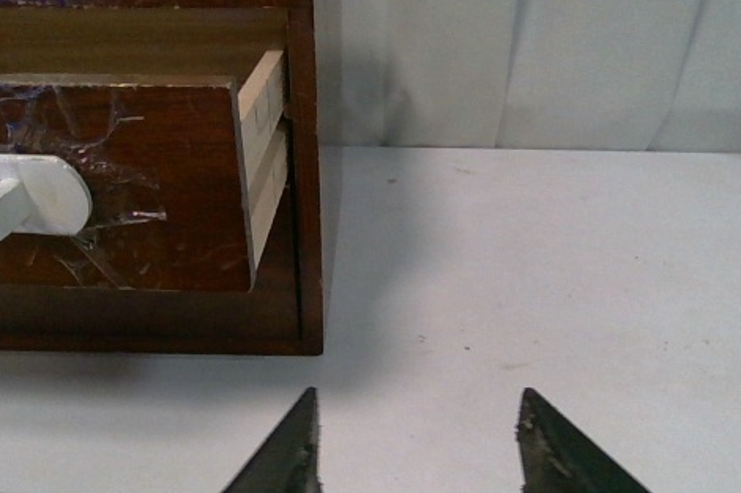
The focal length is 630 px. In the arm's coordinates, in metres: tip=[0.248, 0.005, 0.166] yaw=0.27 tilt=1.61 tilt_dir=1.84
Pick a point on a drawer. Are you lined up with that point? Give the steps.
Drawer: at (150, 177)
Spot straight below the gripper: below the image
Error right in the image: about -0.077 m
Error up in the image: about 0.121 m
Image right, in the arm's axes = (cos(yaw), sin(yaw)) = (cos(0.27), sin(0.27)) = (0.964, 0.267)
Image up, in the arm's axes = (-sin(yaw), cos(yaw)) = (-0.267, 0.964)
Move = error right * image right + error up * image up = -0.077 * (0.964, 0.267) + 0.121 * (-0.267, 0.964) = (-0.107, 0.096) m
New position = tip + move = (0.248, 0.005) + (-0.107, 0.096) = (0.141, 0.101) m
Length of the move = sqrt((-0.107)^2 + 0.096^2) = 0.144 m
Lined up (within 0.02 m)? 0.144 >= 0.02, so no
